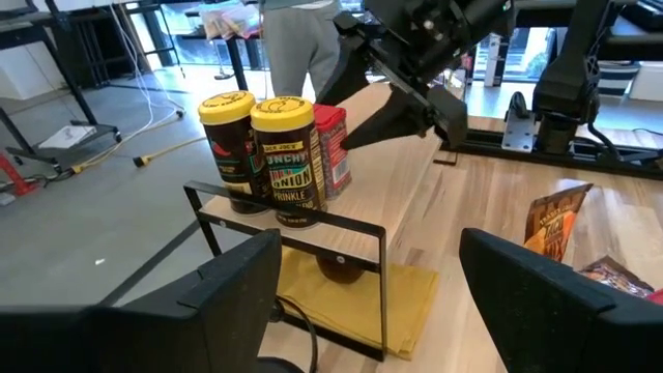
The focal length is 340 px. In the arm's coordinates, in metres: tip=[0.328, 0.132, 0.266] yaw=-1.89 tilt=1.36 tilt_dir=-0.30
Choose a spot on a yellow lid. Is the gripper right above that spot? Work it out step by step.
Yellow lid: pixel (224, 109)
Going straight down, the gripper lands: below the picture
Error right in the picture ≈ -0.099 m
Error up in the picture ≈ 0.177 m
Picture right, in the arm's axes = (cos(yaw), sin(yaw)) = (cos(-1.89), sin(-1.89)) = (-0.314, -0.949)
Picture up, in the arm's axes = (-sin(yaw), cos(yaw)) = (0.949, -0.314)
Move = error right * picture right + error up * picture up = -0.099 * (-0.314, -0.949) + 0.177 * (0.949, -0.314) = (0.199, 0.038) m
New position = tip + move = (0.328, 0.132) + (0.199, 0.038) = (0.527, 0.170) m
Length of the move = sqrt(0.199^2 + 0.038^2) = 0.203 m
Lined up (within 0.02 m)? 0.203 >= 0.02, so no
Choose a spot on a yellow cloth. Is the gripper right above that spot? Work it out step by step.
Yellow cloth: pixel (339, 306)
Going straight down, the gripper lands: below the picture
Error right in the picture ≈ -0.030 m
Error up in the picture ≈ 0.183 m
Picture right, in the arm's axes = (cos(yaw), sin(yaw)) = (cos(-1.89), sin(-1.89)) = (-0.314, -0.949)
Picture up, in the arm's axes = (-sin(yaw), cos(yaw)) = (0.949, -0.314)
Move = error right * picture right + error up * picture up = -0.030 * (-0.314, -0.949) + 0.183 * (0.949, -0.314) = (0.183, -0.029) m
New position = tip + move = (0.328, 0.132) + (0.183, -0.029) = (0.511, 0.103) m
Length of the move = sqrt(0.183^2 + (-0.029)^2) = 0.185 m
Lined up (within 0.02 m)? 0.185 >= 0.02, so no
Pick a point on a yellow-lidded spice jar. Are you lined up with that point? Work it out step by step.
Yellow-lidded spice jar: pixel (282, 115)
Going straight down, the gripper lands: below the picture
Error right in the picture ≈ -0.051 m
Error up in the picture ≈ 0.156 m
Picture right, in the arm's axes = (cos(yaw), sin(yaw)) = (cos(-1.89), sin(-1.89)) = (-0.314, -0.949)
Picture up, in the arm's axes = (-sin(yaw), cos(yaw)) = (0.949, -0.314)
Move = error right * picture right + error up * picture up = -0.051 * (-0.314, -0.949) + 0.156 * (0.949, -0.314) = (0.164, -0.001) m
New position = tip + move = (0.328, 0.132) + (0.164, -0.001) = (0.492, 0.131) m
Length of the move = sqrt(0.164^2 + (-0.001)^2) = 0.164 m
Lined up (within 0.02 m)? 0.164 >= 0.02, so no
